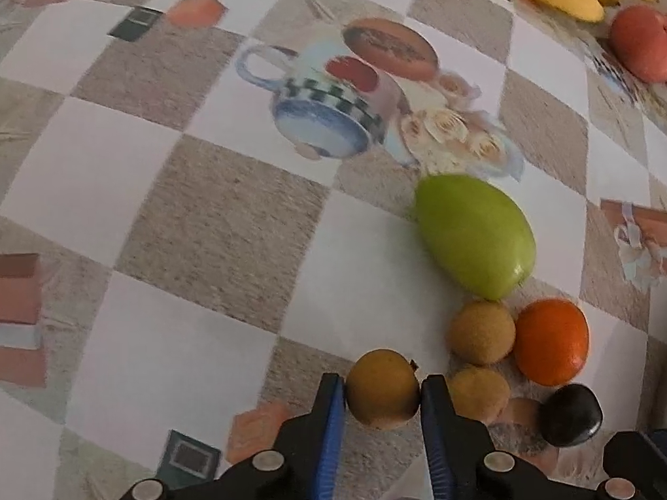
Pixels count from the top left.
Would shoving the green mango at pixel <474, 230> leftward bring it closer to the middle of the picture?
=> Yes
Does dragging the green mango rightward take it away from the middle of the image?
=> Yes
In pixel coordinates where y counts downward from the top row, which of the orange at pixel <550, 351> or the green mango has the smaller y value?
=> The green mango
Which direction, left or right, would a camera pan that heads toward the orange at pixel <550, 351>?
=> Right
